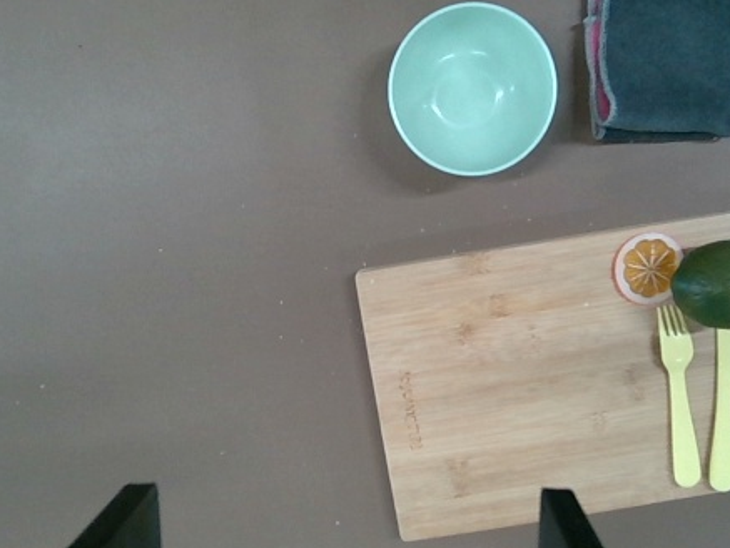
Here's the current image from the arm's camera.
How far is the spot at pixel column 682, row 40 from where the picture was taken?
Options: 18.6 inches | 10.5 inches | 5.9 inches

18.6 inches

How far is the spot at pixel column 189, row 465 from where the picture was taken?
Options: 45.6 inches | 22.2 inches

22.2 inches

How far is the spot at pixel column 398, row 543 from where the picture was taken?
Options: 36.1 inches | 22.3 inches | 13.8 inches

22.3 inches

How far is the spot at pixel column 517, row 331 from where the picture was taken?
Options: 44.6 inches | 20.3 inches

20.3 inches

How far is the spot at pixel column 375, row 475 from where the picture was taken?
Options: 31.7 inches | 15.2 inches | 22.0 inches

22.0 inches

